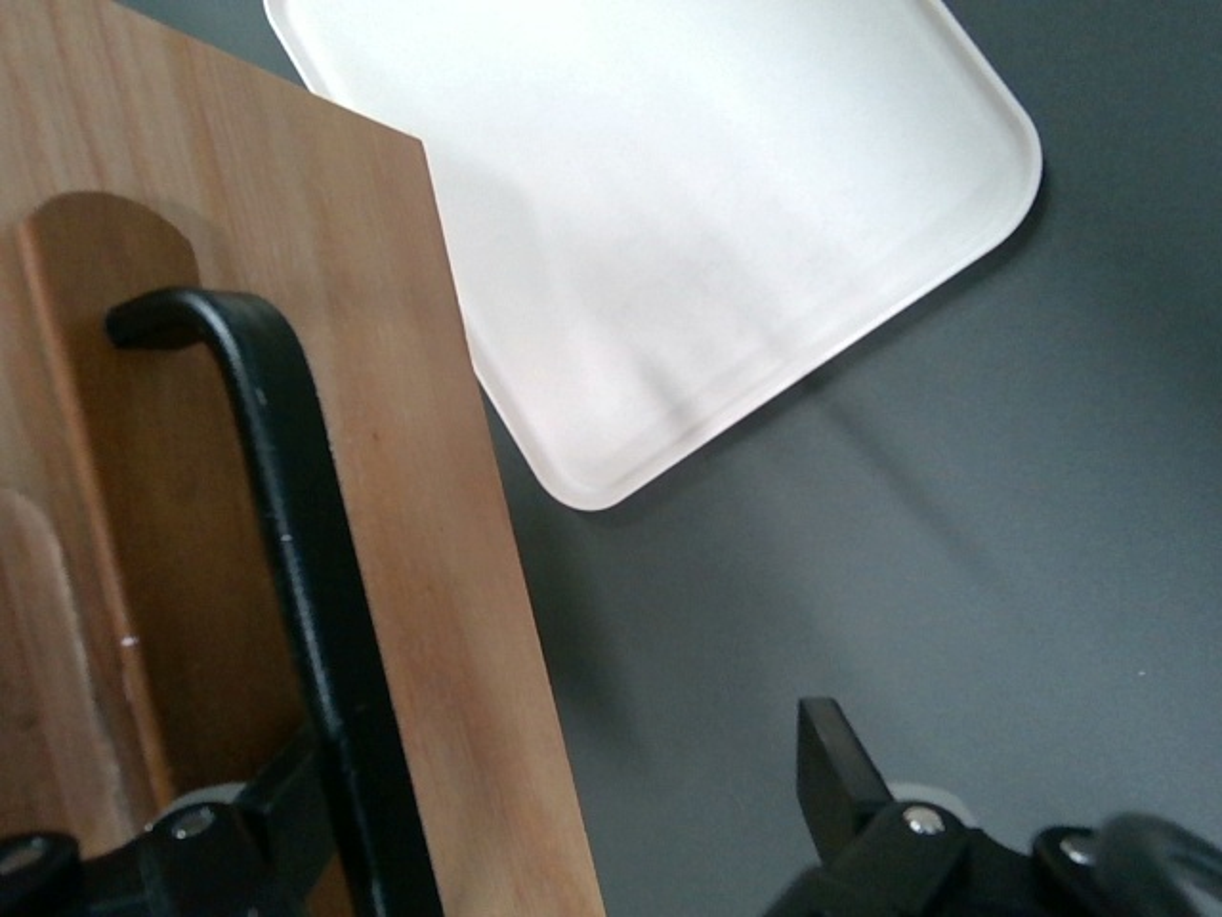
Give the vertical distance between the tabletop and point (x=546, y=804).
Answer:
Measured up from the tabletop, point (x=546, y=804) is at 17.4 cm.
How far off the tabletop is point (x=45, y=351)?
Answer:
Point (x=45, y=351) is 27.4 cm above the tabletop.
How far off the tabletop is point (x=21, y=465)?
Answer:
Measured up from the tabletop, point (x=21, y=465) is at 28.0 cm.
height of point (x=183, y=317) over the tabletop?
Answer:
Measured up from the tabletop, point (x=183, y=317) is at 26.3 cm.
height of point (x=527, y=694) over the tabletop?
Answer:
Measured up from the tabletop, point (x=527, y=694) is at 17.0 cm.
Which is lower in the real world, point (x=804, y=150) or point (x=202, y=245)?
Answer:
Of point (x=804, y=150) and point (x=202, y=245), point (x=804, y=150) is lower.
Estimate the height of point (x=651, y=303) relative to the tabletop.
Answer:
Point (x=651, y=303) is 0.0 cm above the tabletop.
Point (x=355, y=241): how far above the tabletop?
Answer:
Point (x=355, y=241) is 19.5 cm above the tabletop.
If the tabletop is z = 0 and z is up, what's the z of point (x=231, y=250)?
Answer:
Relative to the tabletop, the height of point (x=231, y=250) is 23.4 cm.
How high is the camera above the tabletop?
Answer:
The camera is 34.0 cm above the tabletop.
